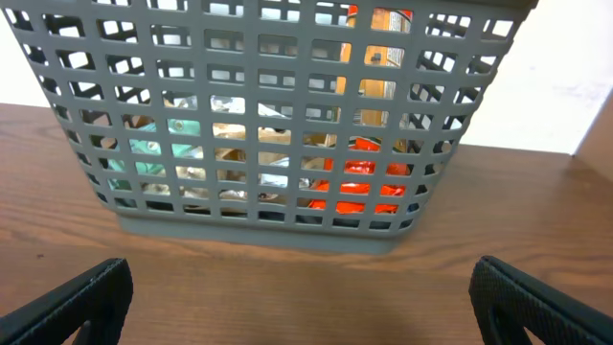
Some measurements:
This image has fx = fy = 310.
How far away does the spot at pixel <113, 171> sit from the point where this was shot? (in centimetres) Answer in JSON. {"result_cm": 28.1}
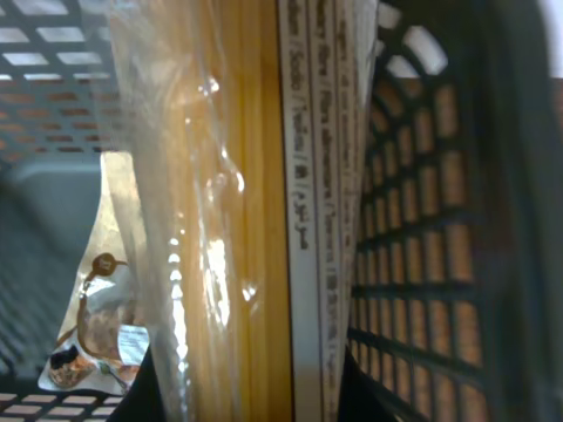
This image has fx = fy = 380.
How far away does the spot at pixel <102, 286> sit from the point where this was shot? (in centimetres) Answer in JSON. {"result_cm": 36.6}
